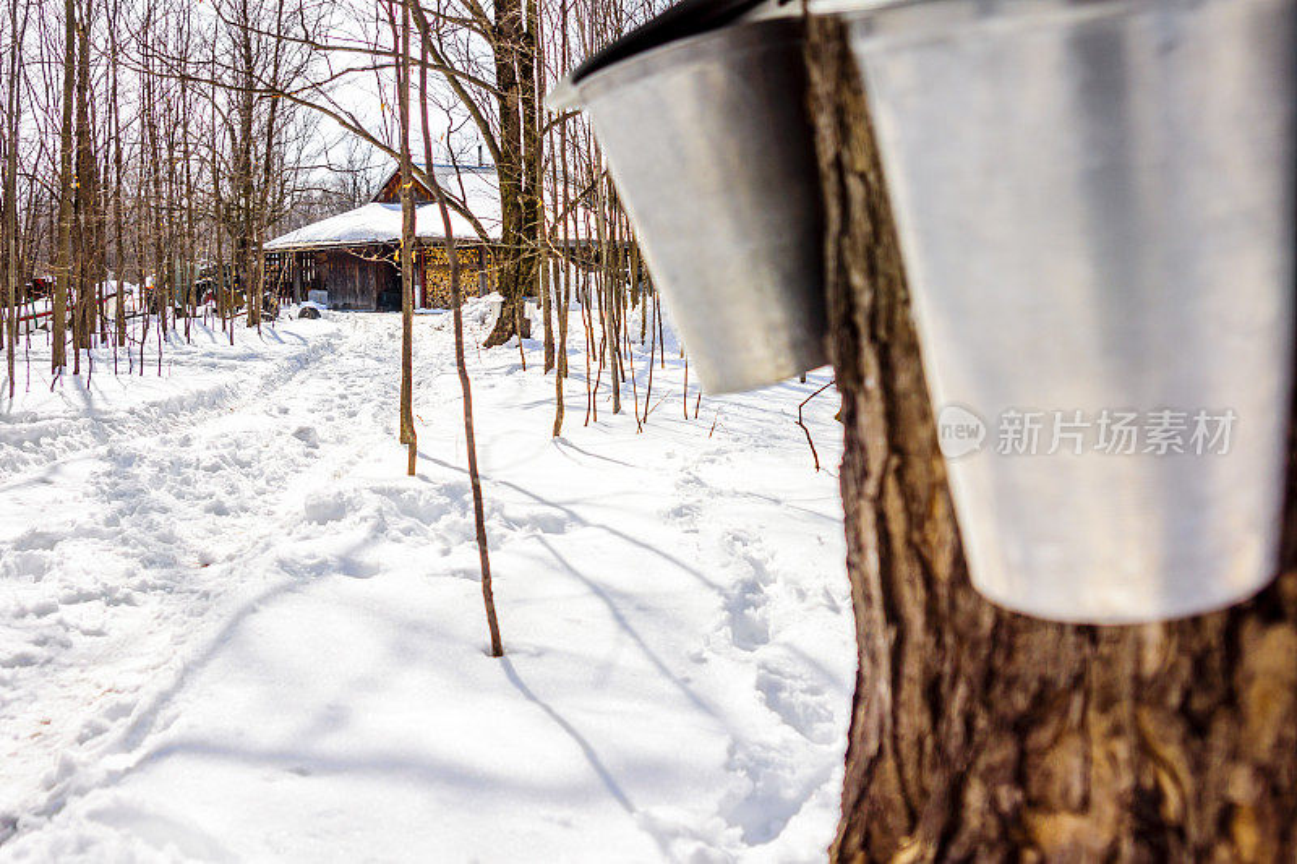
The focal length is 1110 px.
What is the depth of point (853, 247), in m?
2.088
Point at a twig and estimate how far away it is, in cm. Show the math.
Pixel: (803, 425)
Opposite edges: (816, 472), (817, 389)
Span in pixels = √((817 − 816)² + (472 − 389)²) = 83 px
Real span ≈ 25.0 cm
Depth = focal length × real span ÷ span in pixels = 1110 × 25.0 ÷ 83 = 334.3 cm
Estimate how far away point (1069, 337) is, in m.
1.971
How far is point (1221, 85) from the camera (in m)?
1.947
